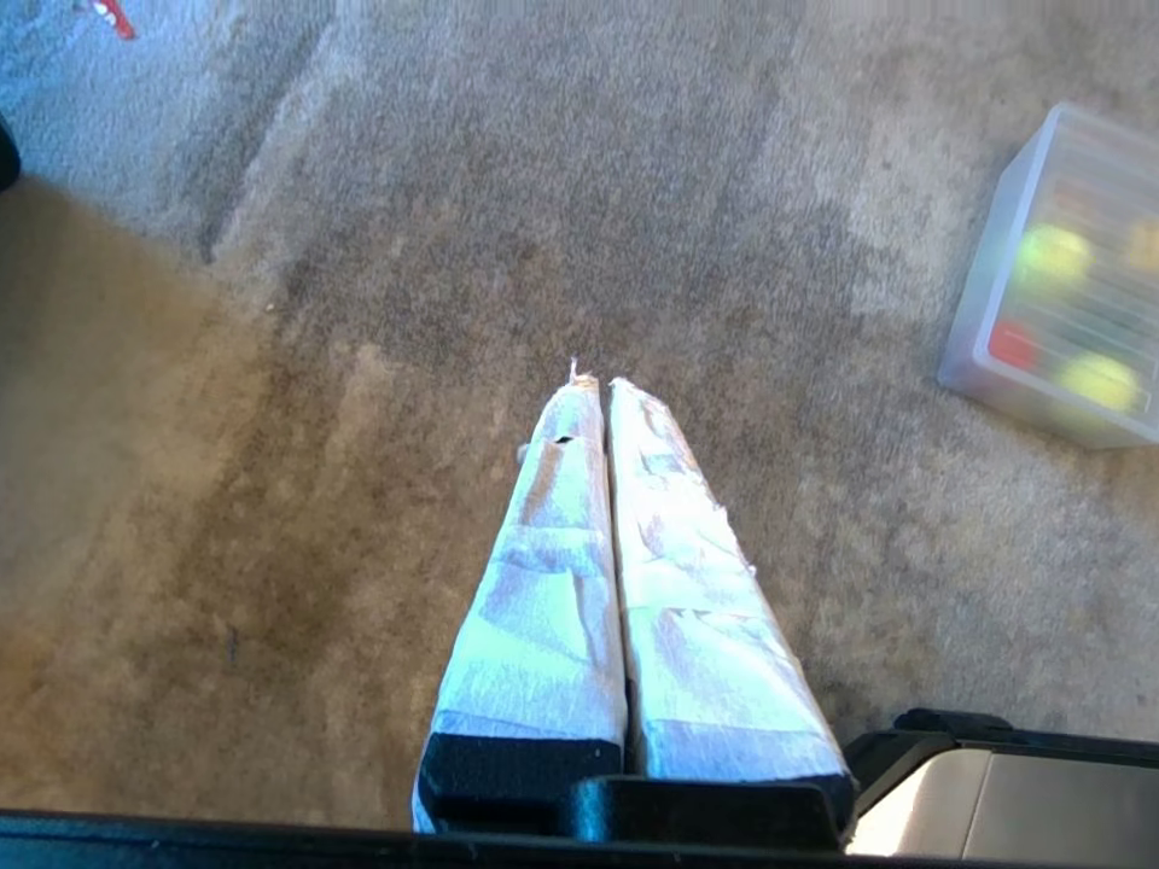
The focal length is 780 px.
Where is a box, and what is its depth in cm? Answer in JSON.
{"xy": [973, 313], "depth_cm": 66.8}
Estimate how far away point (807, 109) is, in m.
0.752
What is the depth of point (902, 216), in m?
0.731
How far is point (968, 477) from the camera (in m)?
0.678
